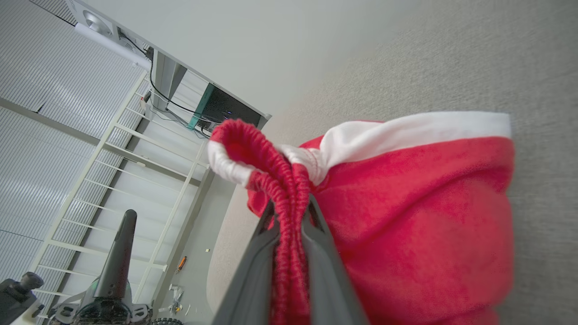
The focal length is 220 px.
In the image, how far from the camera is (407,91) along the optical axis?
215 mm

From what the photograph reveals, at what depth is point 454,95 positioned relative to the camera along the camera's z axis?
0.17 meters

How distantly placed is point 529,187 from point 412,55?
187 millimetres

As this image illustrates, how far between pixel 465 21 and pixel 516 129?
0.14 metres

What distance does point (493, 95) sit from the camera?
0.479 feet

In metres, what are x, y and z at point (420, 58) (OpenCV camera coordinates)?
(0.137, -0.126, 0.226)

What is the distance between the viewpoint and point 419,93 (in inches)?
7.95

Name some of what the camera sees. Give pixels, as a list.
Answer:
- garment (420, 225)

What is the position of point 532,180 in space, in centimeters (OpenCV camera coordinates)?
(13.0, 0.1, 11.1)

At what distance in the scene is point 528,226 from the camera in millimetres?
106

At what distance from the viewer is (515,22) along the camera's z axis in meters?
0.15

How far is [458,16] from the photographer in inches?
8.25

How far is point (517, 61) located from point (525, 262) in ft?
0.44

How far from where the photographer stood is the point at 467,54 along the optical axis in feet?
0.59

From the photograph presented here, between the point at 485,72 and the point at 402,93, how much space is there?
6.8 cm
